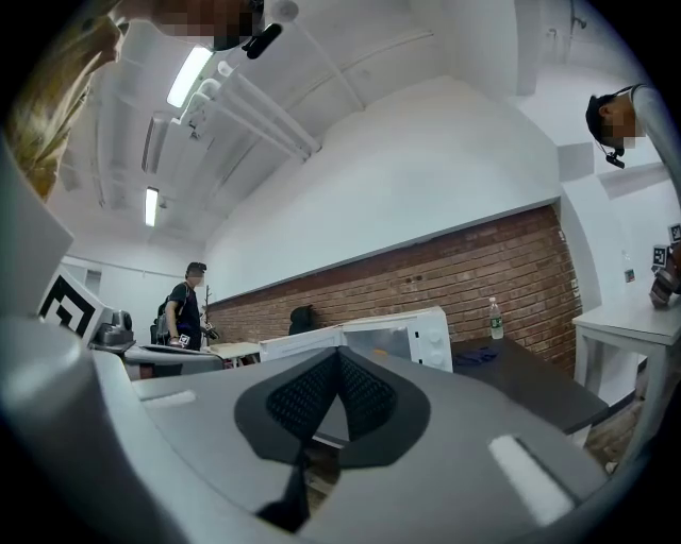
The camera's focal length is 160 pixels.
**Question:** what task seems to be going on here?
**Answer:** not clear, maybe recording gripper demos

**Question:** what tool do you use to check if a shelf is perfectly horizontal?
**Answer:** a spirit level

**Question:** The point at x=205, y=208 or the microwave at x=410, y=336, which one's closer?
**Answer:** microwave at x=410, y=336

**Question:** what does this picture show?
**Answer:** a fisheye view past a dark gripper into a white room with brick on the lower wall, tables, a white appliance and a few people.

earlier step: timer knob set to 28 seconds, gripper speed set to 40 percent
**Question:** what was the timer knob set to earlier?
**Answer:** it was set to 28 seconds.

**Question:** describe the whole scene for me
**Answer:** it's a wide fisheye view of a white room with a strip of brick along the lower wall and lights and pipes on the ceiling. a dark gripper is in front, with a white appliance with knobs and a dark table holding a clear bottle beyond it. a few people with blurred faces are around the room, and some black and white square markers are visible.

